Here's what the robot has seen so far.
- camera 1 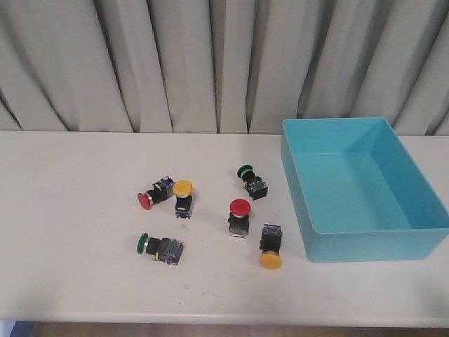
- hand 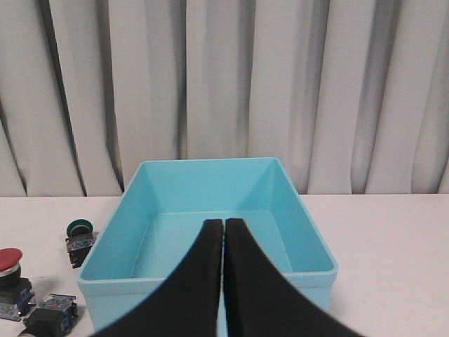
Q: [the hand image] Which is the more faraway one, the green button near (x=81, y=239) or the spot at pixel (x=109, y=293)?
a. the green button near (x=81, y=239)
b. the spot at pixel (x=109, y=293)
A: a. the green button near (x=81, y=239)
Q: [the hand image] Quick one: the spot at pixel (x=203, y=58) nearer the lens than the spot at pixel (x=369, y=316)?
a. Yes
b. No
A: b. No
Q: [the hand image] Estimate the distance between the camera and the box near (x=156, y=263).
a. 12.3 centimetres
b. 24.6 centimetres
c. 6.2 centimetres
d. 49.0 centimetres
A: d. 49.0 centimetres
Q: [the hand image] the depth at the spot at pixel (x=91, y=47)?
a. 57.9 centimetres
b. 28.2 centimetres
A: a. 57.9 centimetres
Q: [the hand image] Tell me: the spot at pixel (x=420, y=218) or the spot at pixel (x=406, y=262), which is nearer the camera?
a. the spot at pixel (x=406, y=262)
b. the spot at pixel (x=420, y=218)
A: a. the spot at pixel (x=406, y=262)
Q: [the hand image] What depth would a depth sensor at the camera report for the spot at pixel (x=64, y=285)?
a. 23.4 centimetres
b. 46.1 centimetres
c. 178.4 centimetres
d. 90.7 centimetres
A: b. 46.1 centimetres
